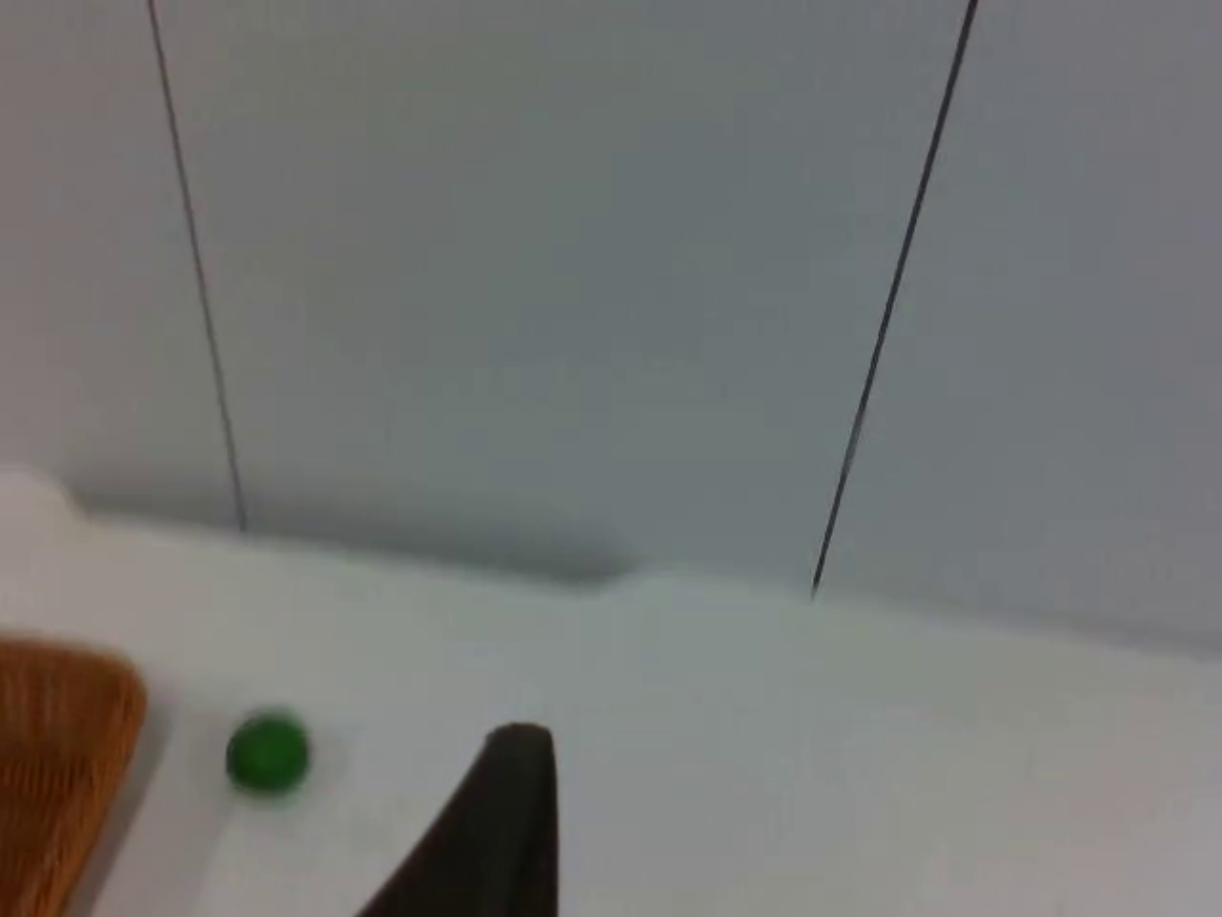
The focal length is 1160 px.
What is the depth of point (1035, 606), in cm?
77.5
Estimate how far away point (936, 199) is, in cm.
59.8
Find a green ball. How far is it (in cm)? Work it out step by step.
Position in the image: (264, 751)
Edge pixels: (268, 709), (268, 795)
Apparent size = 795 - 709 = 86 px
True size ≈ 4.7 cm
Distance = focal length × true size / apparent size = 1160 × 4.7 / 86 = 63.4 cm
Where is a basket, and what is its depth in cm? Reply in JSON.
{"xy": [56, 763], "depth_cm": 63.5}
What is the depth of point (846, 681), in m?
0.735
